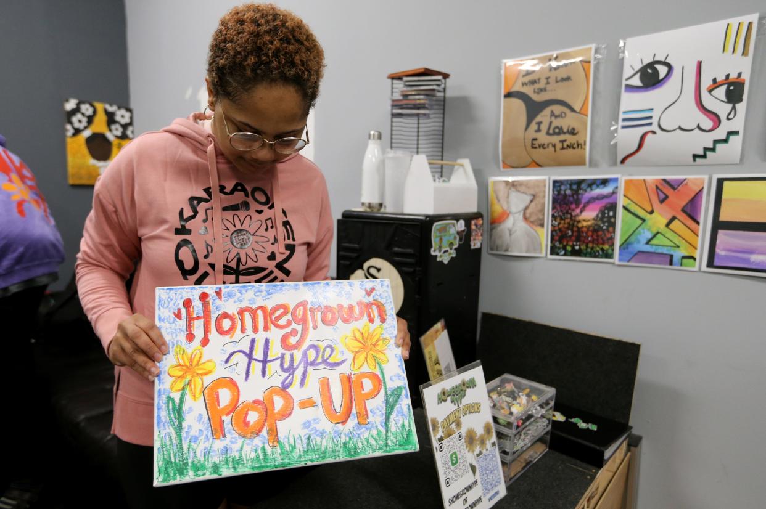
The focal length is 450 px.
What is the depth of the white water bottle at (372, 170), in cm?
154.2
